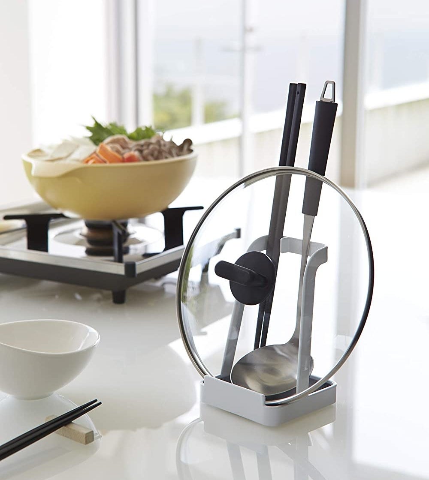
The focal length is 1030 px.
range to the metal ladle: 90 cm
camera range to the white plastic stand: 89 cm
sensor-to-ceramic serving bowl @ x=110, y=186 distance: 126 cm
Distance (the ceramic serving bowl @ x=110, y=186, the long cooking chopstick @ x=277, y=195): 40 cm
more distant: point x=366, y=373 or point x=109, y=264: Point x=109, y=264
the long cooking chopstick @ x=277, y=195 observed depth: 91 cm
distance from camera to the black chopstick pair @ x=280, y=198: 90 cm
